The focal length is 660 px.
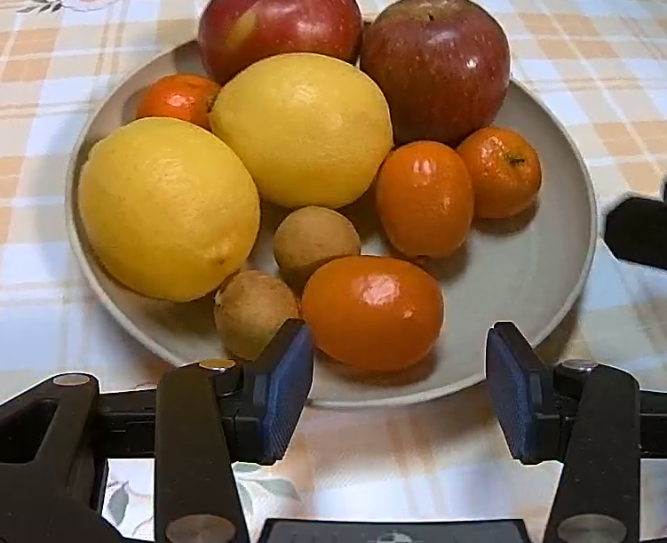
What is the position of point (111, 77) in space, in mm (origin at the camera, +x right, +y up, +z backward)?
(-110, 91, -302)

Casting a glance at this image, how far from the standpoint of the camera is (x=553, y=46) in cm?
34.8

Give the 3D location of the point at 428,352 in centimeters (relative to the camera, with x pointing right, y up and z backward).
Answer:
(2.9, -2.5, -20.2)

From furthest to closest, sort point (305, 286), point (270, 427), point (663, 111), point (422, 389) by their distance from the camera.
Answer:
1. point (663, 111)
2. point (305, 286)
3. point (422, 389)
4. point (270, 427)

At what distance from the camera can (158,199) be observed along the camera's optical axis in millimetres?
192

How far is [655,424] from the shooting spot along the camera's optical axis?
0.095 meters

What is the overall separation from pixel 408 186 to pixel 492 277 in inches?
1.88

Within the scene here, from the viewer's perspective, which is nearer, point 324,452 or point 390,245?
point 324,452

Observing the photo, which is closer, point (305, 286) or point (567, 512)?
point (567, 512)

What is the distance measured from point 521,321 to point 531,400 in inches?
4.36

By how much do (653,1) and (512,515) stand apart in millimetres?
378

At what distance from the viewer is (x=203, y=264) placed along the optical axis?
19.8 cm

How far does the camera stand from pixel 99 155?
200mm

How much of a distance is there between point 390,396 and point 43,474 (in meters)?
0.122

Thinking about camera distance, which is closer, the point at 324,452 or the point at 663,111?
the point at 324,452

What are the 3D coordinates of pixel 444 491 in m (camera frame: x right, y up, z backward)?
(0.033, -0.069, -0.196)

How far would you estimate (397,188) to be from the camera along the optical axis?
22.8 centimetres

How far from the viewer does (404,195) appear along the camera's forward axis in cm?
22.7

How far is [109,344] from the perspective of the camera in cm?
21.7

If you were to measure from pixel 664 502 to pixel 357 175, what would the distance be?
0.154 metres

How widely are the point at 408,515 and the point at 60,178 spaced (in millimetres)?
189

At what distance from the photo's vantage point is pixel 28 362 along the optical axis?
21.0cm

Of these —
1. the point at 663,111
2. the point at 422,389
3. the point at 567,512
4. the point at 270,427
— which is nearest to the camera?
the point at 567,512
